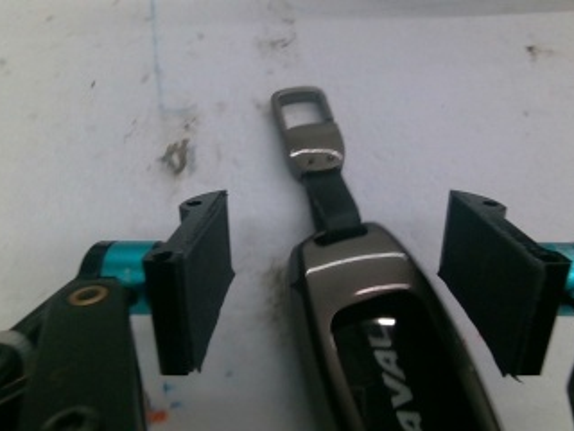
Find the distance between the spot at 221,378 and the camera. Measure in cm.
11 centimetres
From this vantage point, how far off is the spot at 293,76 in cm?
16 centimetres
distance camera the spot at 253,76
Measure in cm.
16 centimetres
